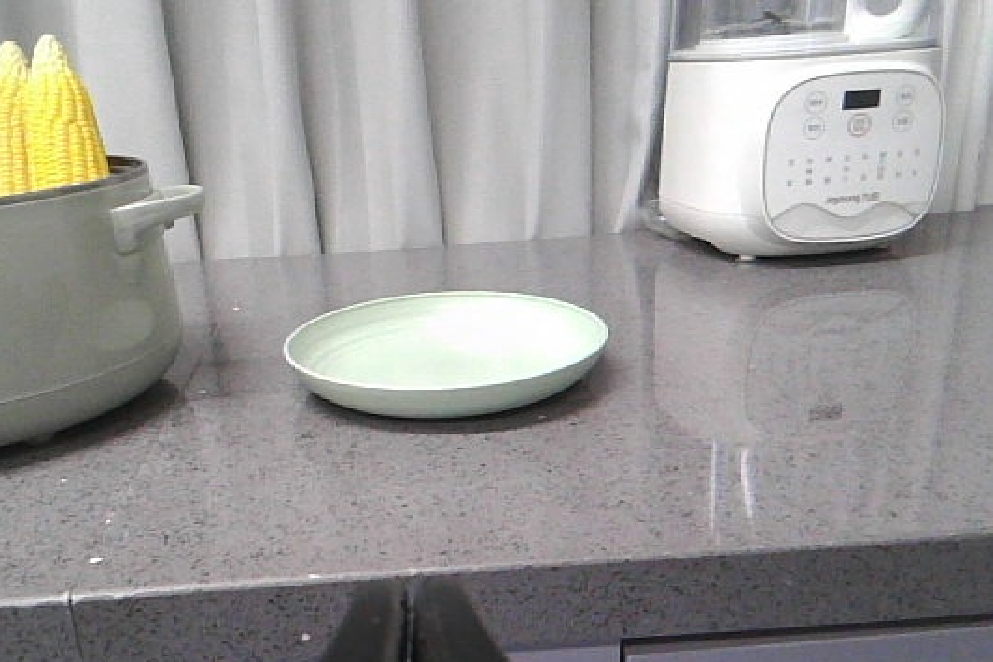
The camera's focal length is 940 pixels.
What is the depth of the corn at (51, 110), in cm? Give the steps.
True span ≈ 3.9 cm
Edge pixels: (26, 115), (92, 103)
Span in pixels = sqrt((92 - 26)^2 + (115 - 103)^2) = 67 px
Distance from the camera = focal length * true span / span in pixels = 940 * 3.9 / 67 = 54.7 cm
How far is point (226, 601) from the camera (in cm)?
37.5
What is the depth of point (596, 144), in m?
0.948
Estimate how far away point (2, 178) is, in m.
0.583
